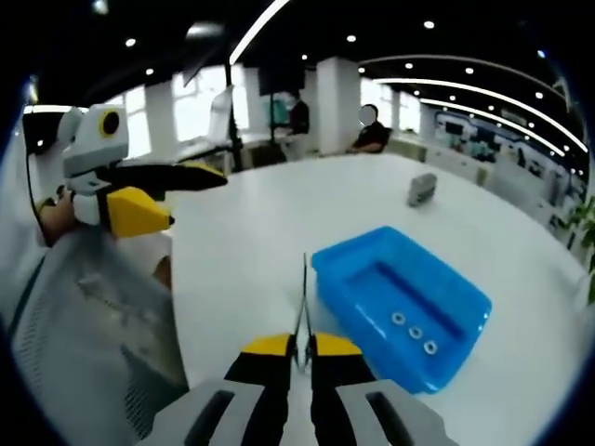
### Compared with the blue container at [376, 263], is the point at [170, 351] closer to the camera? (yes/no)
Yes

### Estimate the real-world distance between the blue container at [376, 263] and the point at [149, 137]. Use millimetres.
4146mm

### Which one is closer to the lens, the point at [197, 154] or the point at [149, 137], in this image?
The point at [197, 154]

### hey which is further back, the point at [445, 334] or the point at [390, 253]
The point at [390, 253]

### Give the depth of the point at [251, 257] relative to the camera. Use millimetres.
275mm

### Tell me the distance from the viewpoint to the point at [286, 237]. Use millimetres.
315mm

